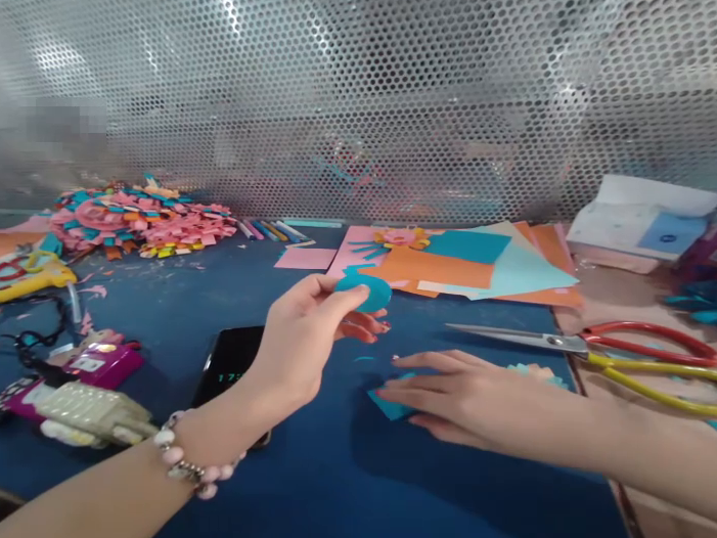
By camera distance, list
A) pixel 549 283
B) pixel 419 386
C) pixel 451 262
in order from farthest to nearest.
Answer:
1. pixel 451 262
2. pixel 549 283
3. pixel 419 386

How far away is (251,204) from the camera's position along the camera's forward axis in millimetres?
766

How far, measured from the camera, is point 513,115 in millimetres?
559

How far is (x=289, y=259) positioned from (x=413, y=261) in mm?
198

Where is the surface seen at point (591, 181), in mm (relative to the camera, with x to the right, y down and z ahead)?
(341, -169, 510)

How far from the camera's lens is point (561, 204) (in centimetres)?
53.7

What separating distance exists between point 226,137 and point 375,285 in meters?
0.986

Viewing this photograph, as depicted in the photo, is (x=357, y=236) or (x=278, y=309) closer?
(x=278, y=309)

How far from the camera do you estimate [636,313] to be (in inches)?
14.99

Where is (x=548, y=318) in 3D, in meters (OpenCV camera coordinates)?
(0.209, 0.074, 0.371)

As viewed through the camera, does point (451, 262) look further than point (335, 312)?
Yes

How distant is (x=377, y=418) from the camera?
10.19 inches

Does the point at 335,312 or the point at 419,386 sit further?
the point at 419,386

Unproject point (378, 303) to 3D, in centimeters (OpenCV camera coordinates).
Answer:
(1.3, 3.2, 22.1)

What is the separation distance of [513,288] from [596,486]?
25.3 cm

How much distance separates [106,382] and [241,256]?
31.8cm

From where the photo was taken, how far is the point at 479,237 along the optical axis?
0.538 metres

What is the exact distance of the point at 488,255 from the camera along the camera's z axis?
1.603ft

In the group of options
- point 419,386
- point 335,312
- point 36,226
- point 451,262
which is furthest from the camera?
point 36,226

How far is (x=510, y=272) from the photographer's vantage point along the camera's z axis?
442 millimetres

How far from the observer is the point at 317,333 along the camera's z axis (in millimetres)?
189

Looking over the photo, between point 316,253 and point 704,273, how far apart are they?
49.9 cm

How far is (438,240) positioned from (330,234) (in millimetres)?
192
